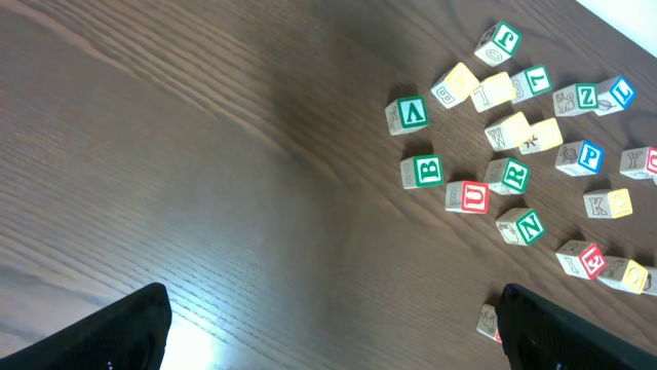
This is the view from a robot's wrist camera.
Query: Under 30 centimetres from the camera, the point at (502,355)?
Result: No
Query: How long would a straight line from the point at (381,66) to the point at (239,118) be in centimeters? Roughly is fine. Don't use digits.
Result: Sixteen centimetres
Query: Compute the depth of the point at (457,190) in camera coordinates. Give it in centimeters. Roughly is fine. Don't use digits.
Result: Thirty-four centimetres
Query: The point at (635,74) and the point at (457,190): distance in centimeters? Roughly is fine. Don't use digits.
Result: Thirty-two centimetres
